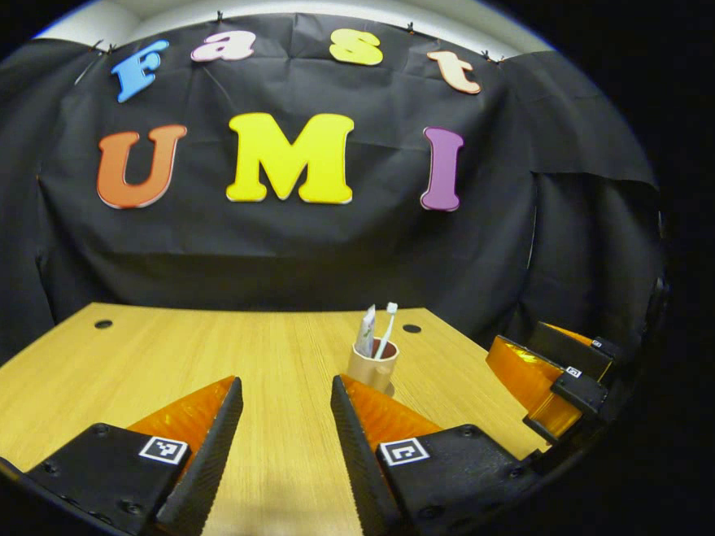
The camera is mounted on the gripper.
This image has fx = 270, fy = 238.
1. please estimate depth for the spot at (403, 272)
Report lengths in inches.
It's 22.9 in away.
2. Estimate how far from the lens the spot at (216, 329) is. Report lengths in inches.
Estimated at 16.2 in.
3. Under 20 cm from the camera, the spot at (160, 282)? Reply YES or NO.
NO.
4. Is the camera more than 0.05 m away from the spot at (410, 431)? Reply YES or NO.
YES.
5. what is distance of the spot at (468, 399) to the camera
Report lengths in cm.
Estimated at 32.1 cm.
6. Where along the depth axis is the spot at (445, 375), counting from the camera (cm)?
Around 38.1 cm.
